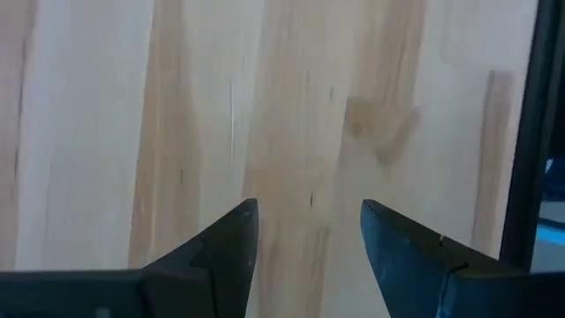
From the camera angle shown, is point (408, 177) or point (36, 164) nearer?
point (36, 164)

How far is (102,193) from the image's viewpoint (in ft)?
0.40

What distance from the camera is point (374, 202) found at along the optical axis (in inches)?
4.08

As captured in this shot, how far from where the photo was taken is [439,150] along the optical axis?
14.6 centimetres

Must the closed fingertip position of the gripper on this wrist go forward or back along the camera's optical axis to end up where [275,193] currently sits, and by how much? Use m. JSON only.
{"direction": "forward", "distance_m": 0.024}

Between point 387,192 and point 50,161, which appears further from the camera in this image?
point 387,192

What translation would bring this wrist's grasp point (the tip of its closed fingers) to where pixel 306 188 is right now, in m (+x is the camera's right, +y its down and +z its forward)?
(0.000, -0.006, 0.027)

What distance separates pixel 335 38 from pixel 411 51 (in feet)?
0.13

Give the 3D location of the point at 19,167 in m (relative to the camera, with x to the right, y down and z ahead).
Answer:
(-0.107, 0.002, 0.114)

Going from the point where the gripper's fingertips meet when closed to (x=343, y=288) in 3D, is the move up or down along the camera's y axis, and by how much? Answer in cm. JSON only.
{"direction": "down", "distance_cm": 4.4}

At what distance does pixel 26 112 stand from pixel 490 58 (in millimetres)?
217

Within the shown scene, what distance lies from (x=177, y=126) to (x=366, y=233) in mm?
90

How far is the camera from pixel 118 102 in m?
0.12

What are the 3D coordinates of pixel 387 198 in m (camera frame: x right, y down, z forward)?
(0.051, 0.018, 0.142)

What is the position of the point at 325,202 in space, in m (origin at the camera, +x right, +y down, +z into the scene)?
(0.019, 0.020, 0.138)

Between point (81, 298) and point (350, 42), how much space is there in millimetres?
138

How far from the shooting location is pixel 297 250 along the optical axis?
13.7cm

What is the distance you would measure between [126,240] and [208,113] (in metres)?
0.07

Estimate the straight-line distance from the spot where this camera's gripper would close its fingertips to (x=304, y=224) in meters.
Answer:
0.03

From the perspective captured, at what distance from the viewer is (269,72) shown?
0.13m

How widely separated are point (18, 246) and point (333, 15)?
0.554ft

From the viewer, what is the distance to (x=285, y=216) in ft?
0.44

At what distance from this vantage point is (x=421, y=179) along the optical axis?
5.72 inches

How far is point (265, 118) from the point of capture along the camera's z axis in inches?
5.24
